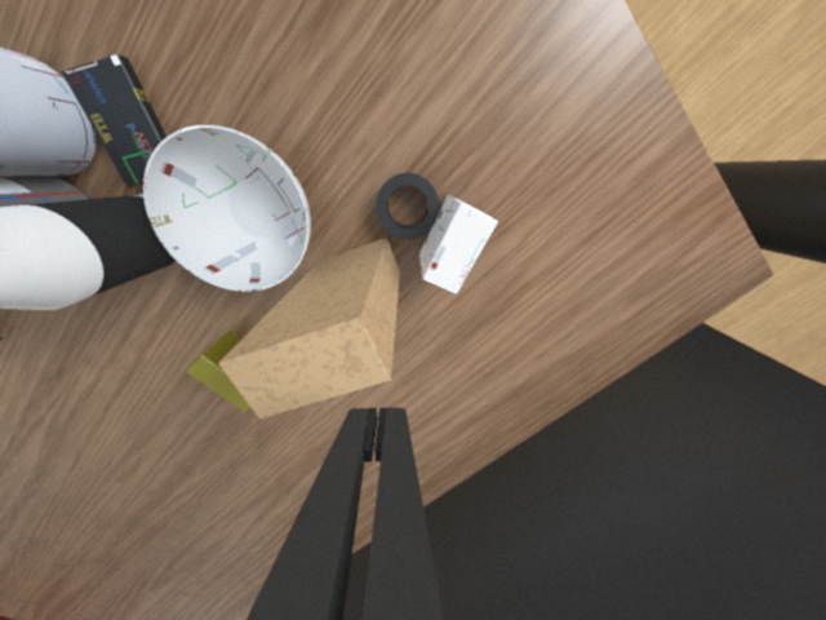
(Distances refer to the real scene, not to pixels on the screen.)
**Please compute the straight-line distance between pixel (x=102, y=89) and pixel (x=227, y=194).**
3.7 in

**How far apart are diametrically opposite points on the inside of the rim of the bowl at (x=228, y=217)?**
4.1 in

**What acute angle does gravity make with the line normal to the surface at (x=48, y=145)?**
90 deg

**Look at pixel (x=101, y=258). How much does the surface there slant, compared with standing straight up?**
1 deg

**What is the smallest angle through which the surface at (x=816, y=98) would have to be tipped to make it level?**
0 deg

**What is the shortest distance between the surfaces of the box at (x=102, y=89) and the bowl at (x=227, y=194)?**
0.8 in

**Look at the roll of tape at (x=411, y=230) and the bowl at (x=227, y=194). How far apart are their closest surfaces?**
1.9 in

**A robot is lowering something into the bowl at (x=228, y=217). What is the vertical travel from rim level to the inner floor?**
1.8 in

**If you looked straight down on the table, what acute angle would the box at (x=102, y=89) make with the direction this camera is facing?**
11 deg

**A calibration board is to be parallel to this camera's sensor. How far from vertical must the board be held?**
65 deg

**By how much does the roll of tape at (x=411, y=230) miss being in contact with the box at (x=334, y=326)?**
0.3 in

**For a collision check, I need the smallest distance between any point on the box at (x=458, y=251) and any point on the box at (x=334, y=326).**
0.9 in

